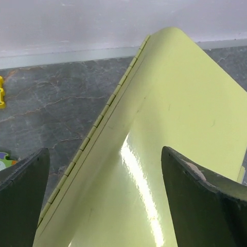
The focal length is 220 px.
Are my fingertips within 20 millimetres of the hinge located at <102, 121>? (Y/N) N
